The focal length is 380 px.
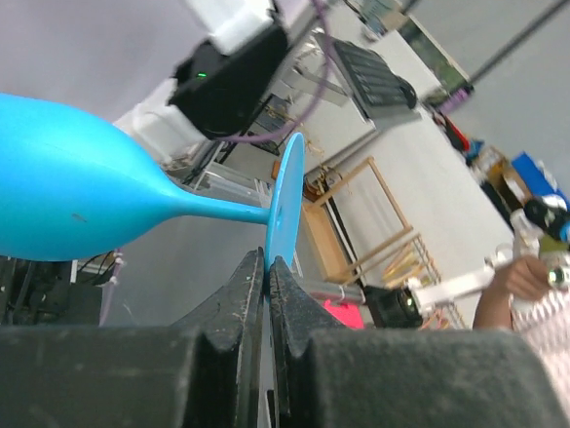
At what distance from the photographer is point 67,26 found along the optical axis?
1.862 ft

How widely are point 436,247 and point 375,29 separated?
1.984 metres

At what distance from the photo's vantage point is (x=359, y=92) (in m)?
0.618

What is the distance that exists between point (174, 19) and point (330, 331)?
67.8cm

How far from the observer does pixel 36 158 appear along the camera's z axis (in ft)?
0.497

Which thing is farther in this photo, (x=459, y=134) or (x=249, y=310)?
(x=459, y=134)

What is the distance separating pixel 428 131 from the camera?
247.3 centimetres

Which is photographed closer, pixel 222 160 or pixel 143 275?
pixel 143 275

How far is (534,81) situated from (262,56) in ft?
8.742

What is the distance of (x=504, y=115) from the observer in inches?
96.59

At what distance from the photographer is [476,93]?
2619 mm

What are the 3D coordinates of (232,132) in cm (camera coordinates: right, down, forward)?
(-5.3, -8.2, 38.1)

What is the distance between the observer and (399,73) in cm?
270.2

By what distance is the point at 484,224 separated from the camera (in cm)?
206.5

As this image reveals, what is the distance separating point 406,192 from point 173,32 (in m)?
2.059

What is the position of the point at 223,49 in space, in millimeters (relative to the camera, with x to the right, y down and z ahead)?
(-53, -143, 328)

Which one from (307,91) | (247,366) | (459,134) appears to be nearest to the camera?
(247,366)

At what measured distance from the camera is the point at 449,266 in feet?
6.948

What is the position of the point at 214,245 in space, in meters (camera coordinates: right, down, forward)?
(-0.143, 0.063, 0.772)

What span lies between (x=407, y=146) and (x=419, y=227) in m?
0.571

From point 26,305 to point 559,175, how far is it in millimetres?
2544

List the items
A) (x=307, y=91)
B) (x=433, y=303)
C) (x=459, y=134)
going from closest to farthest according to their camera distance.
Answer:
(x=307, y=91) < (x=433, y=303) < (x=459, y=134)

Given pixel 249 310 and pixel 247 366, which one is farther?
pixel 249 310
